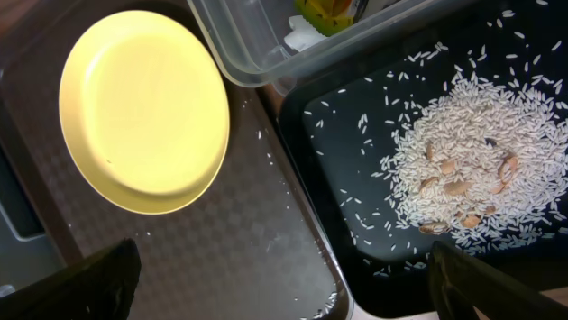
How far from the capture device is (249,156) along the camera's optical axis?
0.265 m

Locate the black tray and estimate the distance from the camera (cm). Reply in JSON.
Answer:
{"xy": [355, 132], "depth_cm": 23.9}

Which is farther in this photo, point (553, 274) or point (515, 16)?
point (553, 274)

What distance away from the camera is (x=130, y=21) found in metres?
0.261

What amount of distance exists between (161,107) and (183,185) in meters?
0.078

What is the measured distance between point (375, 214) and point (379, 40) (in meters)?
0.139

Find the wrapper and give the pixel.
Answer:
(332, 11)

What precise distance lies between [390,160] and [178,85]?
0.200 meters

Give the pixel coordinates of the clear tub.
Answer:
(255, 51)

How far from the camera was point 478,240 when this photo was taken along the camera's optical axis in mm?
231

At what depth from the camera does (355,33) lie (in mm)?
151

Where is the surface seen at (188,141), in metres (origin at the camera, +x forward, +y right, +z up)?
(0.277, -0.090, 0.017)

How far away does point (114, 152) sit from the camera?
300 millimetres

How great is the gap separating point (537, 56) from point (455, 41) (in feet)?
0.172

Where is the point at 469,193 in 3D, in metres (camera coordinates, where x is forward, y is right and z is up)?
(0.224, 0.141, -0.025)

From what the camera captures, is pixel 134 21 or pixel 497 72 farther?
pixel 134 21

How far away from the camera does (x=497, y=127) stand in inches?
8.35

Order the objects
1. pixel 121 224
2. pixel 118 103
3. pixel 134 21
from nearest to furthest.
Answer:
pixel 134 21 < pixel 118 103 < pixel 121 224

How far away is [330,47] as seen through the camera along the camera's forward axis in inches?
5.91

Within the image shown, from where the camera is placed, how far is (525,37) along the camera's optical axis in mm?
200
